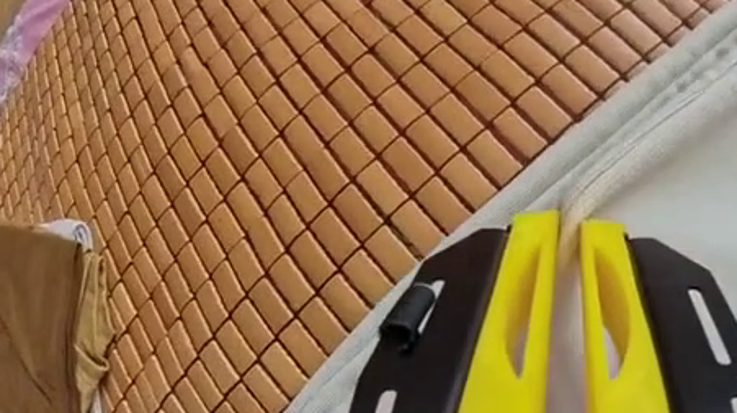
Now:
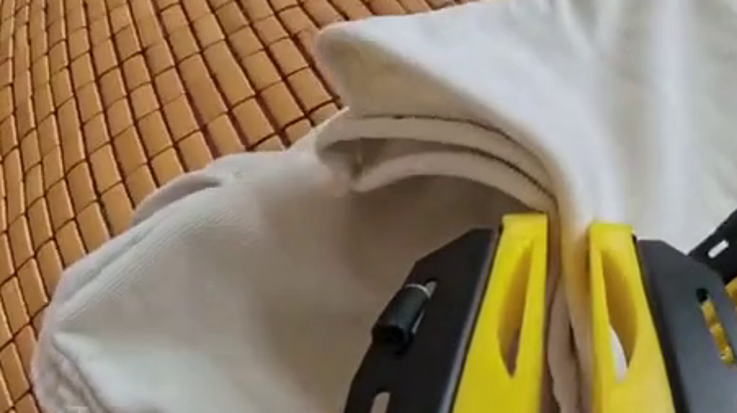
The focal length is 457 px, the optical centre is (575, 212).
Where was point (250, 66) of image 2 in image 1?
[516, 50]
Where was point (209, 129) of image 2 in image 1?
[498, 126]
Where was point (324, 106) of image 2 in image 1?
[616, 86]
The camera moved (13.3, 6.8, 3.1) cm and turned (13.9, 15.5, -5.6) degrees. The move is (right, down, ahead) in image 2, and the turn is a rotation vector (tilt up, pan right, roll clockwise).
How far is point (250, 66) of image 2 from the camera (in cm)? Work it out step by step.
Same point in image 1: (516, 50)
Lens distortion: too large to triangulate
Estimated depth ≈ 30.4 cm
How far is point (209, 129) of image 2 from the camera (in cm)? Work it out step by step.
Same point in image 1: (498, 126)
Lens distortion: too large to triangulate
Estimated depth ≈ 27.3 cm
